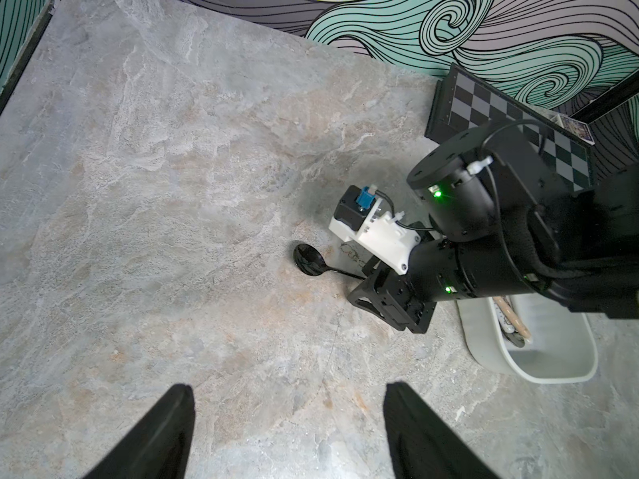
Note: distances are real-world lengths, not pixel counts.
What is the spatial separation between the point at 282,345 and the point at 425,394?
0.195m

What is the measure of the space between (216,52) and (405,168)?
380 millimetres

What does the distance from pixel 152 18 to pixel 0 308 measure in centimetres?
46.5

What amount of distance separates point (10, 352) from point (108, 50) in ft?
1.337

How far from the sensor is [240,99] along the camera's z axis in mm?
431

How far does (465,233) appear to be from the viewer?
0.228 m

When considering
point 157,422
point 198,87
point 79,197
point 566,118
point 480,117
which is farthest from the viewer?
point 566,118

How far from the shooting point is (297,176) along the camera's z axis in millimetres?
415

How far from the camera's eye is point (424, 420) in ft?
0.251

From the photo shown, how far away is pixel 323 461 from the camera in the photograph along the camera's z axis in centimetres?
29.2

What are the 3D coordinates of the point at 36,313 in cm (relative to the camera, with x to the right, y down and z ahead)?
(-29.3, 7.2, 24.5)

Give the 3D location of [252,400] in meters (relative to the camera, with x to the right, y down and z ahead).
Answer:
(-0.075, 0.167, 0.288)

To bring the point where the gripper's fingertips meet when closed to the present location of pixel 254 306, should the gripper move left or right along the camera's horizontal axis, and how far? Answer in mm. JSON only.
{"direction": "left", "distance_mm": 71}

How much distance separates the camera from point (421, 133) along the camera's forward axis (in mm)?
546

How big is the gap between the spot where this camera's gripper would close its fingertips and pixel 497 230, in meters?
0.187

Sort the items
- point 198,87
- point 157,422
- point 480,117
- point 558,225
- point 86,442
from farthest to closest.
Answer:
point 480,117, point 198,87, point 86,442, point 558,225, point 157,422

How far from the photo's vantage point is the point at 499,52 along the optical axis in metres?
0.624

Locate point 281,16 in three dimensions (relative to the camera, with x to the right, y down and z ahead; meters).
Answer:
(-0.076, -0.401, 0.518)

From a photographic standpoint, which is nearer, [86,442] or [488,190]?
[488,190]

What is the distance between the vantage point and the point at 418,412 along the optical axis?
0.080 m

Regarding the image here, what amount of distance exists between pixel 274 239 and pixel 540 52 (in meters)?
0.696

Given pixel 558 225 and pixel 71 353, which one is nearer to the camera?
pixel 558 225

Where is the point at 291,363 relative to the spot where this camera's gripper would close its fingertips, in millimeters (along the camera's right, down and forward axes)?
(-24, 87, 222)

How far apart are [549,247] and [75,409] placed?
0.417 m

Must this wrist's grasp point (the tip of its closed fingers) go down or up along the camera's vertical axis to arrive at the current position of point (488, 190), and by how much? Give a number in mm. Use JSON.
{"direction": "up", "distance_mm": 84}

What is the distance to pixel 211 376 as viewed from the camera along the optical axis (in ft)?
0.925

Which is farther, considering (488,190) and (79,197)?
(79,197)
